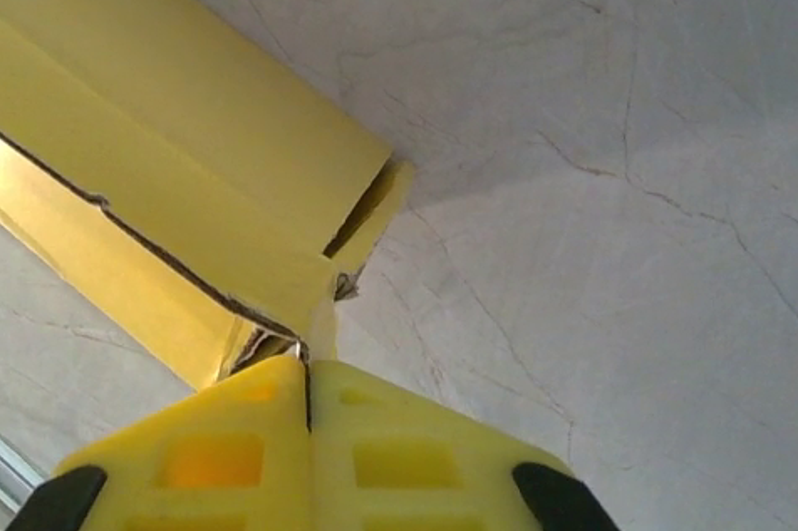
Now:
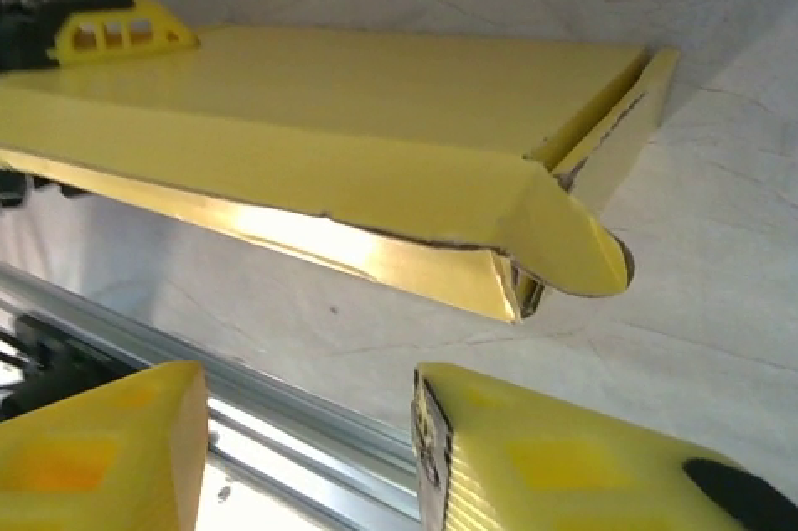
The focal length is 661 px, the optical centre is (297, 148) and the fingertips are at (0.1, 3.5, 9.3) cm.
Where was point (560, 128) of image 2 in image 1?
[343, 223]
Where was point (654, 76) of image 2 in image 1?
[400, 189]
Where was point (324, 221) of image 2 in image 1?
[87, 203]
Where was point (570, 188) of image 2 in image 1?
[349, 294]
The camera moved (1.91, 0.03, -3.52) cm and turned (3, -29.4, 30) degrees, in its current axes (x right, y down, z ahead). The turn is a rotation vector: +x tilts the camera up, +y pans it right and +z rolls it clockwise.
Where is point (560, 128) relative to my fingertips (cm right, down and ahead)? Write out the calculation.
Match in image 1: (343, 223)
Lens distortion: small
Without the rotation = (343, 223) rotated by (-3, 29.4, -30) degrees = (768, 135)
Parallax in x = 768 − 560 = 208 px
Pixels from centre = 768 − 297 = 471 px
Depth = (focal length × move right − pixels from centre × move ahead) / parallax = (661 × 1.91 − 471 × (-3.52)) / 208 = (1262.51 − (-1657.92)) / 208 = 2920.43 / 208 = 14.0 cm
Right of the camera = (x − centre x) × depth / focal length = (560 − 297) × 14.0 / 661 = 5.6 cm
Down from the camera = (y − centre y) × depth / focal length = (128 − 148) × 14.0 / 661 = -0.4 cm
From the fingertips = (right, down, depth) − fingertips = (5.6, -0.4, 14.0) − (0.1, 3.5, 9.3) = (5.5, -3.9, 4.7) cm
Between the fingers? no
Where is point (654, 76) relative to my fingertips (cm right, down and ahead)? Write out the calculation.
Match in image 1: (400, 189)
Lens distortion: small
Without the rotation = (400, 189) rotated by (-3, 29.4, -30) degrees = (820, 62)
Parallax in x = 820 − 654 = 166 px
Pixels from centre = 820 − 297 = 523 px
Depth = (focal length × move right − pixels from centre × move ahead) / parallax = (661 × 1.91 − 523 × (-3.52)) / 166 = (1262.51 − (-1840.96)) / 166 = 3103.47 / 166 = 18.7 cm
Right of the camera = (x − centre x) × depth / focal length = (654 − 297) × 18.7 / 661 = 10.1 cm
Down from the camera = (y − centre y) × depth / focal length = (76 − 148) × 18.7 / 661 = -2.0 cm
From the fingertips = (right, down, depth) − fingertips = (10.1, -2.0, 18.7) − (0.1, 3.5, 9.3) = (10.0, -5.5, 9.4) cm
Between the fingers? no
